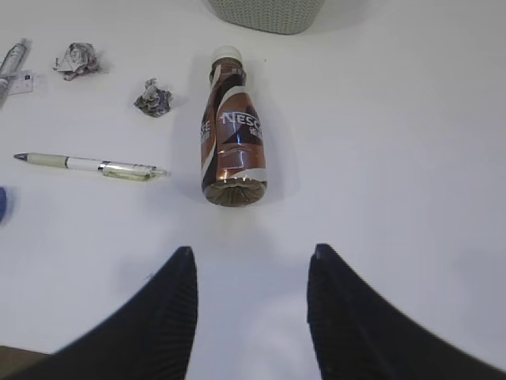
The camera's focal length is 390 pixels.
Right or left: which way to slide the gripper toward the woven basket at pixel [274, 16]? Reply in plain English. The woven basket is positioned to the gripper's right.
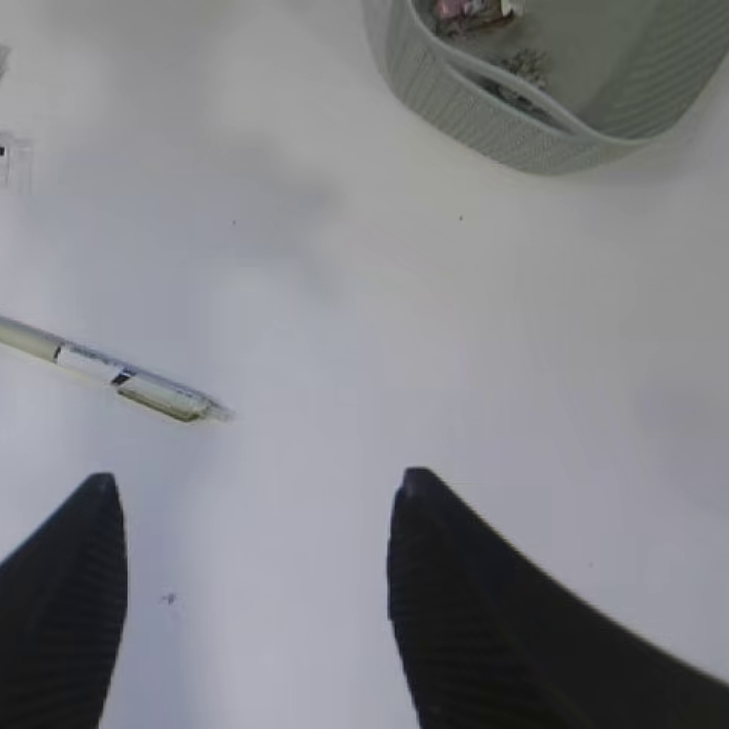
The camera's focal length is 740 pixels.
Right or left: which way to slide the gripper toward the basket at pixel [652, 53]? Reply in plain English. The basket is positioned to the gripper's right.
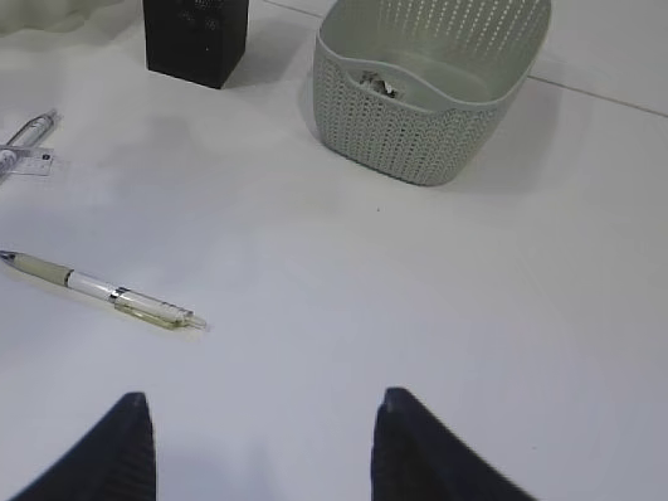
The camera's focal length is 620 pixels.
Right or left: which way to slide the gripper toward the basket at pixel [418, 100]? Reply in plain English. The basket at pixel [418, 100] is positioned to the gripper's right.
